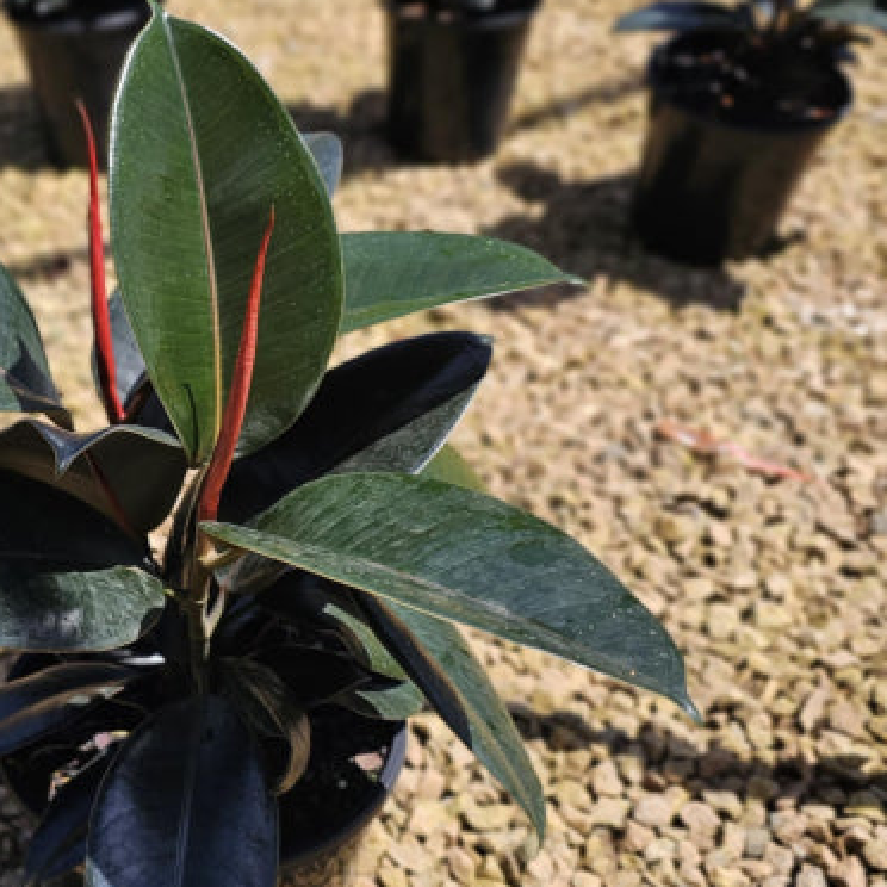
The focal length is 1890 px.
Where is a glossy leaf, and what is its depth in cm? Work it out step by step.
Location: (466, 568)
Edges: (208, 525), (680, 659)
Span in the image = sqrt((680 - 208)^2 + (659 - 525)^2) = 491 px
Physical span ≈ 19.5 cm
Depth = focal length * physical span / span in the image = 1890 * 19.5 / 491 = 75.1 cm
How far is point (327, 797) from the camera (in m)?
0.997
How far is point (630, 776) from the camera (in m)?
1.213
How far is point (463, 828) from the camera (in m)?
1.190
